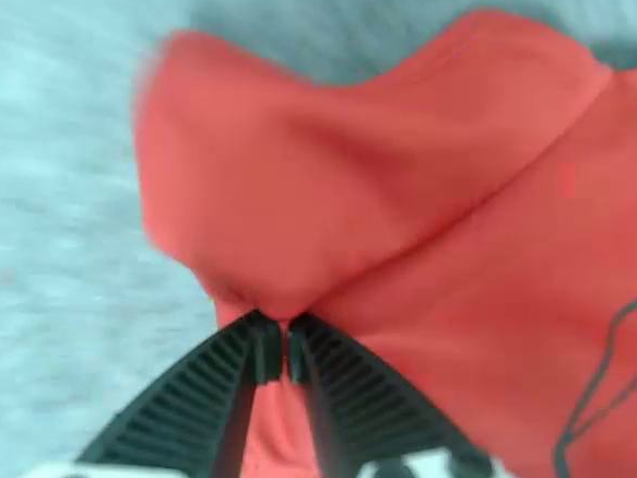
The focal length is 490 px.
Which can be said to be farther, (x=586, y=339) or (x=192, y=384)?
(x=586, y=339)

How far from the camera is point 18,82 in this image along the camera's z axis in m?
0.169

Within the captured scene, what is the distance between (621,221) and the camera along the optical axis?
14.2 cm

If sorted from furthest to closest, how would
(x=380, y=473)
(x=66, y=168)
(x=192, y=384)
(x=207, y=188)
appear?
1. (x=66, y=168)
2. (x=207, y=188)
3. (x=192, y=384)
4. (x=380, y=473)

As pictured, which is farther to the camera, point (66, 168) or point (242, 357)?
point (66, 168)

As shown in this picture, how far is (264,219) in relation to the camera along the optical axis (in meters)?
0.144

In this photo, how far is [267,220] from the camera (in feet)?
0.472

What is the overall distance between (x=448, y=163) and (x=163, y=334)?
11.6cm

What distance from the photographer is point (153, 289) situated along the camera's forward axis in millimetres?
178

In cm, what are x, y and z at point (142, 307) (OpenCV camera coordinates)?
(-6.4, 2.5, 18.0)

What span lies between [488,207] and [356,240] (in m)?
0.040

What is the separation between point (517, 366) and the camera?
15.1 centimetres

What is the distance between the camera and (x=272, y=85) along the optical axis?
0.461 ft

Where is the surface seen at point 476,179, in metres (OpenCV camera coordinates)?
(0.045, -0.017, 0.141)

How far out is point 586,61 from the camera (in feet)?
0.444

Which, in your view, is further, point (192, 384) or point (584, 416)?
point (584, 416)

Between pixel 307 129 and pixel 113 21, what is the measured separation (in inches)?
3.15

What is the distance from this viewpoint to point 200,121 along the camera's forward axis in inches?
5.65

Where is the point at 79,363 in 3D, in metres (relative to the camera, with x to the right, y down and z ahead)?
(-0.090, 0.047, 0.186)

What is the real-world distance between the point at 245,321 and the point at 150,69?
0.303 ft

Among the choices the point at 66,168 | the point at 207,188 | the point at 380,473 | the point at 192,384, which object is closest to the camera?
the point at 380,473

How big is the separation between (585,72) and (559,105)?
0.011m

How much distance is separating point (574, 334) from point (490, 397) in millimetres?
31
